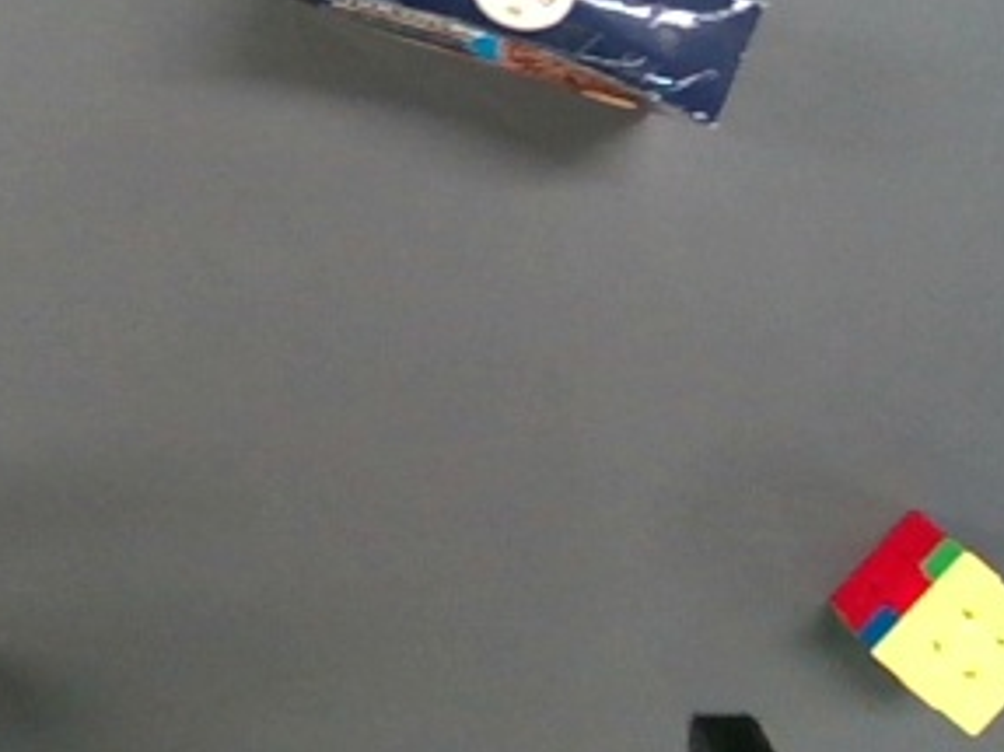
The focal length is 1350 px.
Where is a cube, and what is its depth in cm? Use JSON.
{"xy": [949, 624], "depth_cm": 52.2}
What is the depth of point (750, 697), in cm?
57.4
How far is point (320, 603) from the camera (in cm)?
58.0
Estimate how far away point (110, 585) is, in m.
0.581
